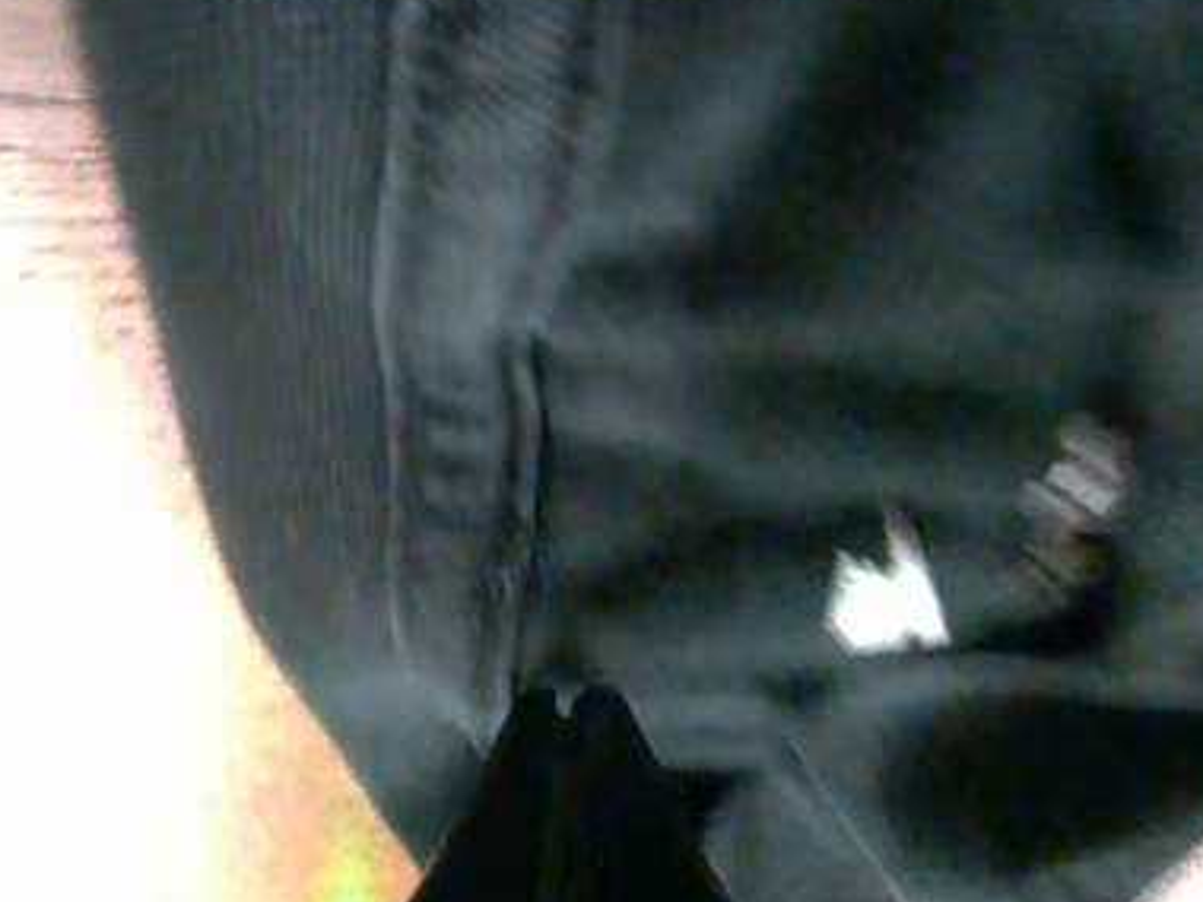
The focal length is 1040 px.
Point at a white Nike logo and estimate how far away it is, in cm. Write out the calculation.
Pixel: (883, 611)
Edge pixels: (830, 607), (929, 574)
Span in the image = √((929 − 830)² + (607 − 574)²) = 104 px
Real span ≈ 1.2 cm
Distance from the camera = focal length × real span / span in the image = 1040 × 1.2 / 104 = 12.0 cm
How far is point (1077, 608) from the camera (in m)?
0.130
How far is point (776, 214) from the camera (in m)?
0.090
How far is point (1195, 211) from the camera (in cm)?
9.4
